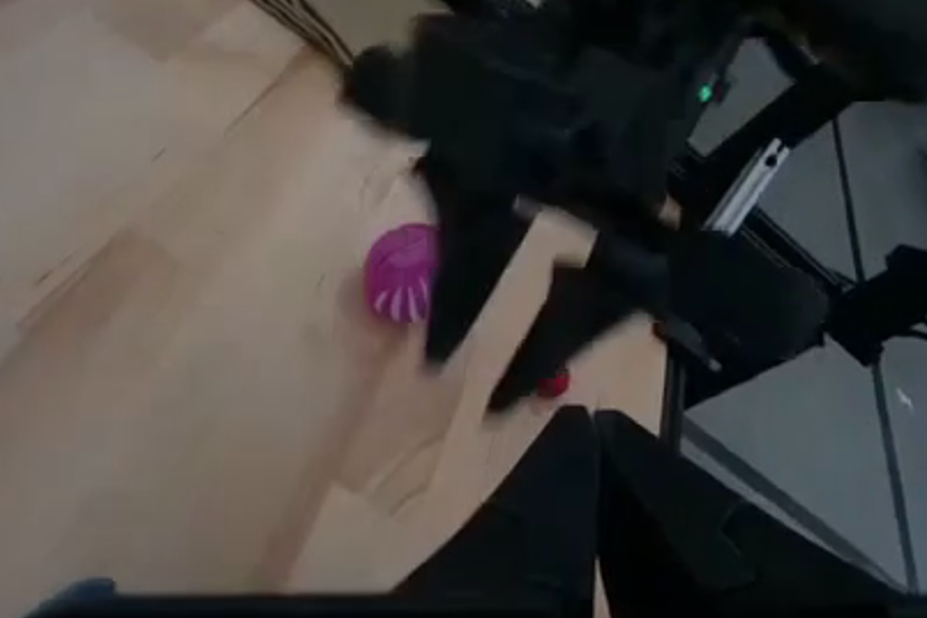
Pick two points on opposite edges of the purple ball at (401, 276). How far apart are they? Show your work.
Actual size ≈ 5.2 cm
Edge pixels: (401, 227), (401, 323)
Apparent size = 323 - 227 = 96 px
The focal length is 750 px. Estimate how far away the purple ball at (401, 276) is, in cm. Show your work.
Depth = focal length * actual size / apparent size = 750 * 5.2 / 96 = 40.6 cm
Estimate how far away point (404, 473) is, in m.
0.374
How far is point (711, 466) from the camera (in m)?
2.158
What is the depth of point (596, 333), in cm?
26.3
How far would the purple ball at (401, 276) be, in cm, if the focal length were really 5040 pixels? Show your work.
Depth = focal length * actual size / apparent size = 5040 * 5.2 / 96 = 273.0 cm
